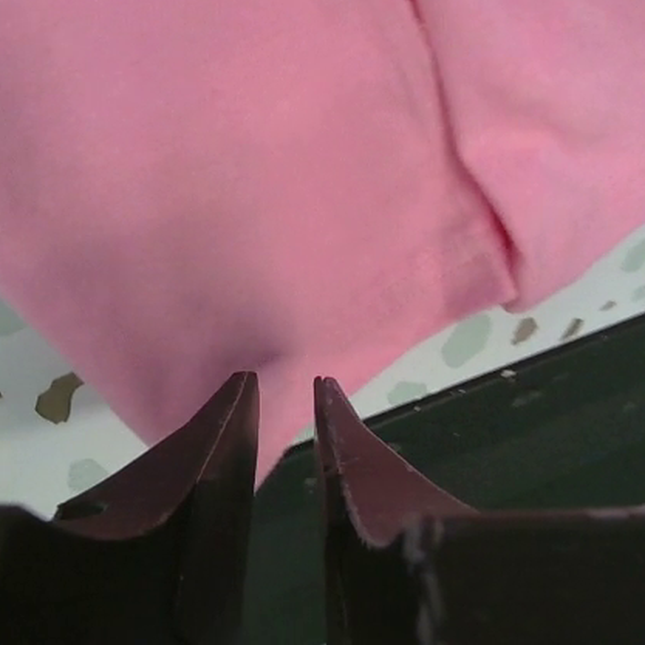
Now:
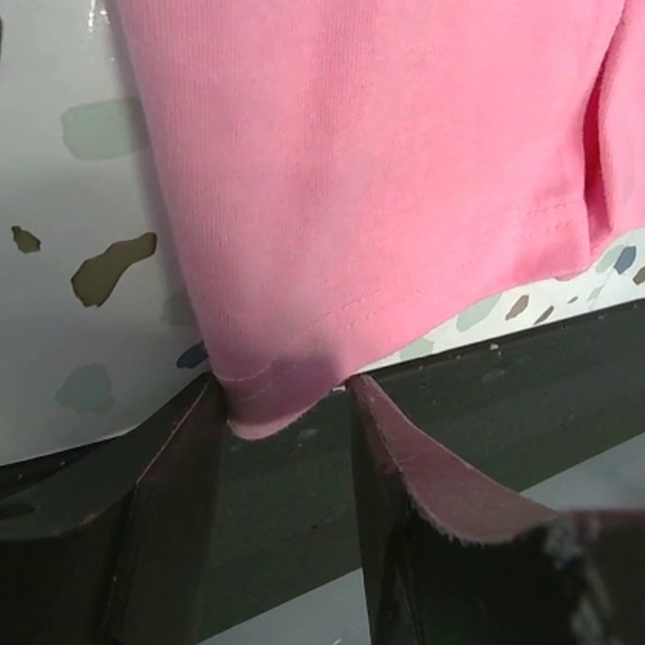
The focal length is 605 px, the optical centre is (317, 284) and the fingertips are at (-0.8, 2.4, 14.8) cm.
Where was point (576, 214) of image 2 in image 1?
[485, 245]
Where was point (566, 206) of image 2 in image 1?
[473, 239]
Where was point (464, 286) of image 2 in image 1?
[394, 332]
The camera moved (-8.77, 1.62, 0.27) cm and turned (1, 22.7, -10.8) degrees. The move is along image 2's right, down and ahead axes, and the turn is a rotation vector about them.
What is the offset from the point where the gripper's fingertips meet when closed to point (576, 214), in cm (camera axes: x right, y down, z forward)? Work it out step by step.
Match in image 1: (485, 245)
Lens distortion: small
Corrected for the turn = (485, 245) rotated by (-1, -22.7, 10.8) degrees = (245, 266)
Shift in x = 245 − 576 = -331 px
Pixels from centre = 245 − 317 = -72 px
Depth = (focal length × move right − pixels from centre × move ahead) ÷ shift = (605 × (-8.77) − (-72) × 0.27) ÷ (-331) = (-5305.85 − (-19.44)) ÷ (-331) = -5286.41 ÷ (-331) = 16.0 cm
Right of the camera = (x − centre x) × depth ÷ focal length = (576 − 317) × 16.0 ÷ 605 = 6.8 cm
Down from the camera = (y − centre y) × depth ÷ focal length = (214 − 284) × 16.0 ÷ 605 = -1.9 cm
Offset = (right, down, depth) − fingertips = (6.8, -1.9, 16.0) − (-0.8, 2.4, 14.8) = (7.6, -4.3, 1.2) cm
Between the fingers? no
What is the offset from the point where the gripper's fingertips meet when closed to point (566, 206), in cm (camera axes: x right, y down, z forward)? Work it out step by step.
Match in image 1: (473, 239)
Lens distortion: small
Corrected for the turn = (473, 239) rotated by (-1, -22.7, 10.8) degrees = (235, 257)
Shift in x = 235 − 566 = -331 px
Pixels from centre = 235 − 317 = -82 px
Depth = (focal length × move right − pixels from centre × move ahead) ÷ shift = (605 × (-8.77) − (-82) × 0.27) ÷ (-331) = (-5305.85 − (-22.14)) ÷ (-331) = -5283.71 ÷ (-331) = 16.0 cm
Right of the camera = (x − centre x) × depth ÷ focal length = (566 − 317) × 16.0 ÷ 605 = 6.6 cm
Down from the camera = (y − centre y) × depth ÷ focal length = (206 − 284) × 16.0 ÷ 605 = -2.1 cm
Offset = (right, down, depth) − fingertips = (6.6, -2.1, 16.0) − (-0.8, 2.4, 14.8) = (7.4, -4.5, 1.2) cm
Between the fingers? no
